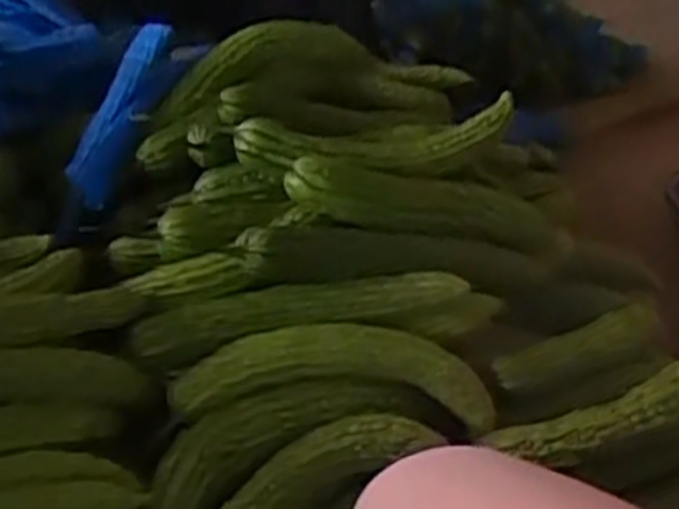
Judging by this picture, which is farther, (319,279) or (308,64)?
(308,64)

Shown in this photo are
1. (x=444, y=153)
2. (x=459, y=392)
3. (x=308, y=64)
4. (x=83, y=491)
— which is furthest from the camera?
(x=308, y=64)

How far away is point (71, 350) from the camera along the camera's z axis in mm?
660

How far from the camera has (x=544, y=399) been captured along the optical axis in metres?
0.743

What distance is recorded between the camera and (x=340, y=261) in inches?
28.19

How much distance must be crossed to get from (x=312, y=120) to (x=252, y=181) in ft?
0.265

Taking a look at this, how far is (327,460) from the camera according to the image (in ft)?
2.125

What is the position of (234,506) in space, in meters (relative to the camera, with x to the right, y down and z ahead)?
(-0.071, 0.171, 0.628)

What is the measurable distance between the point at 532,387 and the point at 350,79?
41.7cm

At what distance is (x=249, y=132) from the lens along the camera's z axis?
2.467 ft

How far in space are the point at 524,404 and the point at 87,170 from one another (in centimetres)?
41.3

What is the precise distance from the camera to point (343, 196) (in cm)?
73.1

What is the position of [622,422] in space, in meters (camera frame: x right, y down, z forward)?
(0.205, 0.122, 0.683)

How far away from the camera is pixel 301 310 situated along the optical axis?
71.8cm

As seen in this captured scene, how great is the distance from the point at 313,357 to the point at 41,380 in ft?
0.653

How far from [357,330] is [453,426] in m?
0.103

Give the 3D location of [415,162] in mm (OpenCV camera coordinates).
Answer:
(64, -78, 789)

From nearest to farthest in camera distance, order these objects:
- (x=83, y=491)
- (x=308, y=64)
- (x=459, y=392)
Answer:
(x=83, y=491)
(x=459, y=392)
(x=308, y=64)

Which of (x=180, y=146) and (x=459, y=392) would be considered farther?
(x=180, y=146)

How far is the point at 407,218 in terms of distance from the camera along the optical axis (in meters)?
0.754

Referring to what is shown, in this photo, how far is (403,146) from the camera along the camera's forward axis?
0.800m

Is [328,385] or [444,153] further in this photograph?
[444,153]

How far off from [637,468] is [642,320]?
130mm
